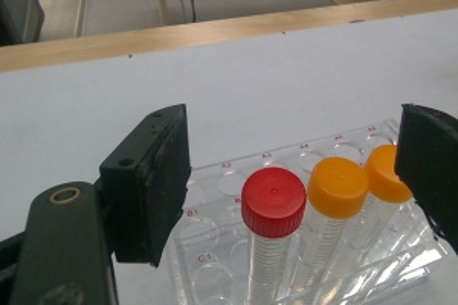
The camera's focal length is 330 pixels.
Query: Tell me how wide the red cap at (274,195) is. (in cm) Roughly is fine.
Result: 2 cm wide.
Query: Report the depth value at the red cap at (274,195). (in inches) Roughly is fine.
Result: 4 in.
